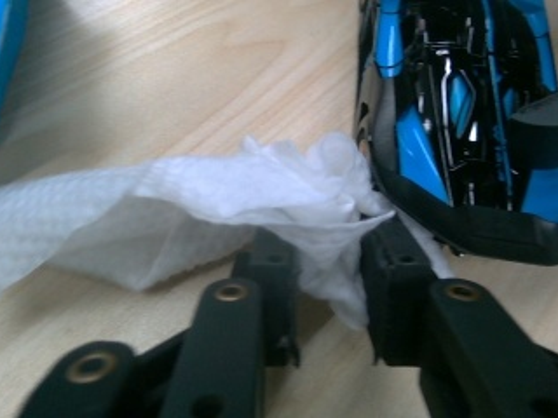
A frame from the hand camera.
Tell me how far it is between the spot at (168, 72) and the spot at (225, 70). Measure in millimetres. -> I get 21 millimeters.
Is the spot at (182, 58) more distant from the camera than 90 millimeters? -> Yep
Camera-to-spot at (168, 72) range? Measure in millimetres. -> The spot at (168, 72) sits about 139 millimeters away.
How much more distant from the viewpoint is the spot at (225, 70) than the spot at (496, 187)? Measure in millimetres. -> Around 44 millimeters, I think.
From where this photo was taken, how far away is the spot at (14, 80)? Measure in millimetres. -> Roughly 132 millimeters.
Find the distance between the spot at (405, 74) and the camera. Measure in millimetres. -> 112 millimeters or so.
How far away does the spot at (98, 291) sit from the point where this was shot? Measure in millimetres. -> Approximately 106 millimeters.
